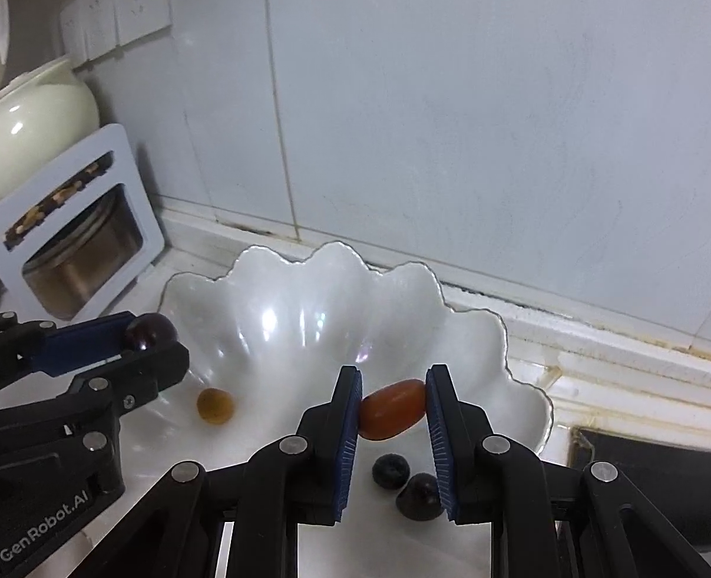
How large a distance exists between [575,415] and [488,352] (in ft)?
0.324

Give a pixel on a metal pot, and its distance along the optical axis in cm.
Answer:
[85,265], 29.6 cm

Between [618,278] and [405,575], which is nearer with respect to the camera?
[405,575]

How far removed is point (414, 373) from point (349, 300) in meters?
0.068

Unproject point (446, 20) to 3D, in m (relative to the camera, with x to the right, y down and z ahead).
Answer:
(0.043, -0.137, 0.144)

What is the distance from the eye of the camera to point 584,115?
14.3 cm

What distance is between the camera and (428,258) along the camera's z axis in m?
0.260

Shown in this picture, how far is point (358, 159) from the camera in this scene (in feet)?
0.754

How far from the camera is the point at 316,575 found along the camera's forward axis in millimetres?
160

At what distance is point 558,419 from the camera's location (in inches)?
8.66

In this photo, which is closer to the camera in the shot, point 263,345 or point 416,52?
point 416,52

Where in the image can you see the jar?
(37, 126)

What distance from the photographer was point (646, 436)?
19.1 cm

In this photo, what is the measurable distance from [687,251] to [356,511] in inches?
10.19

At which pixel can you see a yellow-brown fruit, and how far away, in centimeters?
(215, 405), 22.3 centimeters

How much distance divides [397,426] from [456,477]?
0.136 ft

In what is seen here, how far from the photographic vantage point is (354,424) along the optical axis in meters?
0.100

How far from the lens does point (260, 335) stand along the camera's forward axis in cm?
26.2

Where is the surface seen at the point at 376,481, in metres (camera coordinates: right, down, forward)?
(0.010, 0.115, 0.196)

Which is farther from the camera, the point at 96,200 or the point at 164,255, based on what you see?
the point at 164,255
